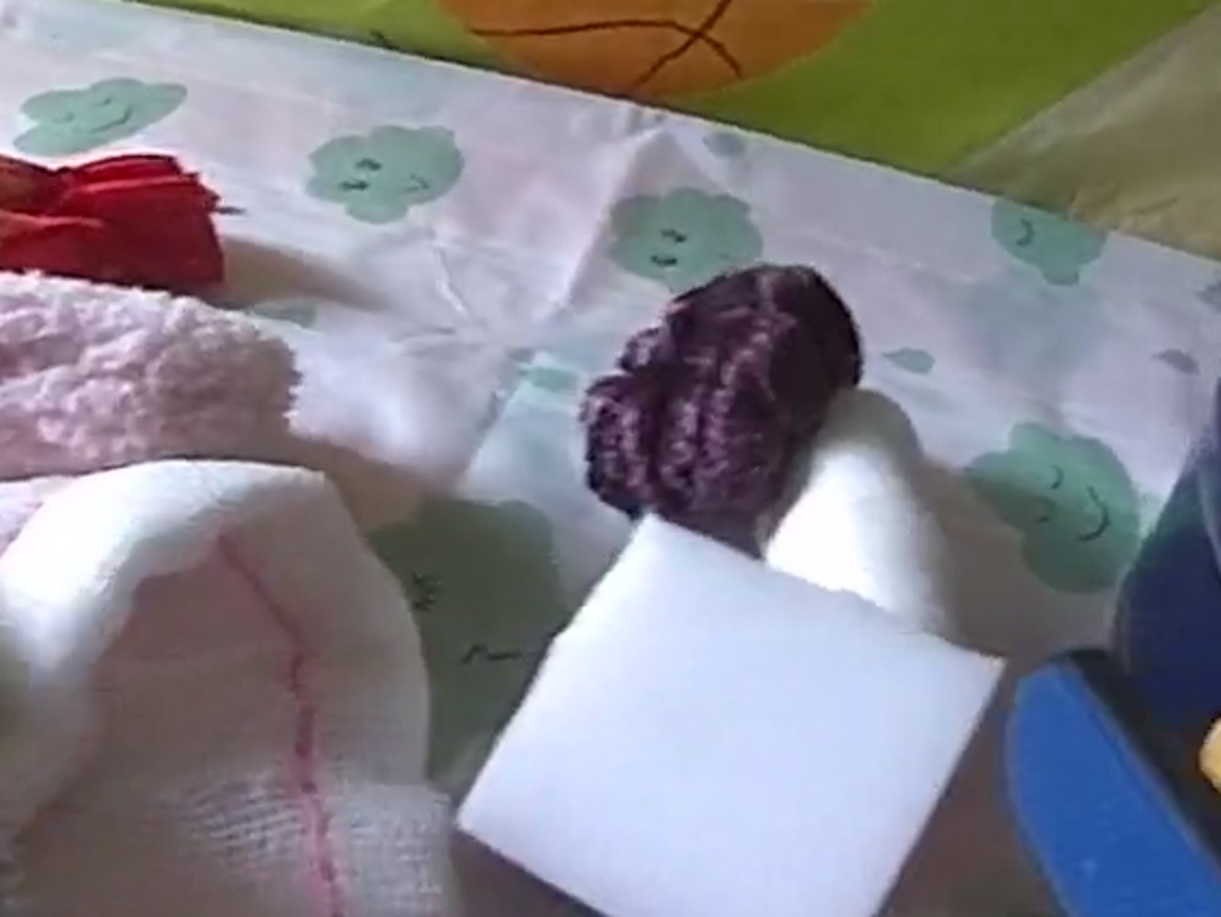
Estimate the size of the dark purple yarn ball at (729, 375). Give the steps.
Physical span ≈ 5.6 cm
Edges: (643, 515), (797, 268)
Apparent span = √((797 - 643)² + (515 - 268)²) = 291 px
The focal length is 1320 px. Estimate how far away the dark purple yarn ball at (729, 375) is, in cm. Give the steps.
Depth = focal length · physical span / apparent span = 1320 · 5.6 / 291 = 25.4 cm
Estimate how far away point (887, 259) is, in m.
0.378
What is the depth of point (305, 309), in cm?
31.6
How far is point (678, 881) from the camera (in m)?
0.159
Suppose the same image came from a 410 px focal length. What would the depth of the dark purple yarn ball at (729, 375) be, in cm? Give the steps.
Depth = focal length · physical span / apparent span = 410 · 5.6 / 291 = 7.9 cm
